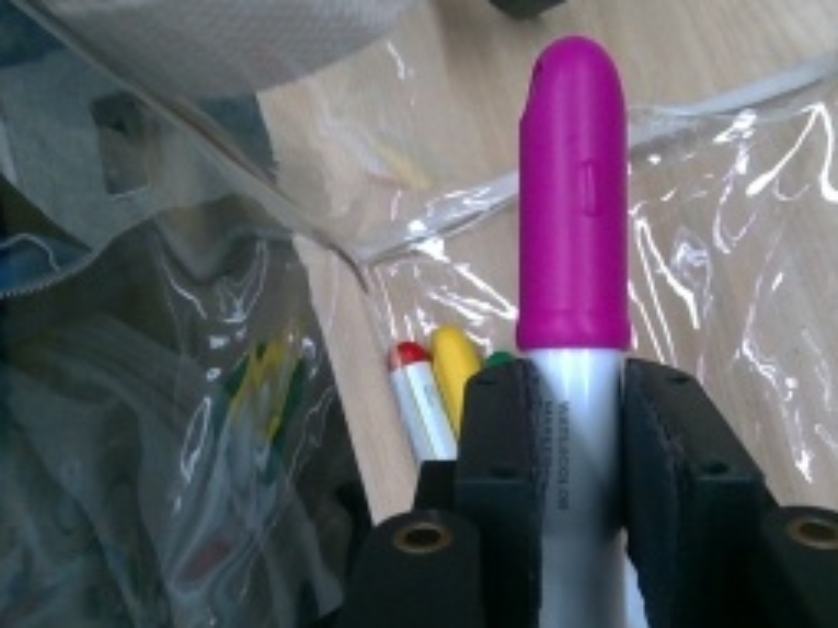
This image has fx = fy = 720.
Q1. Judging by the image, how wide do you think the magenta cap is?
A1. 0.018 m

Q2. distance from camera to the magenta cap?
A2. 0.118 m

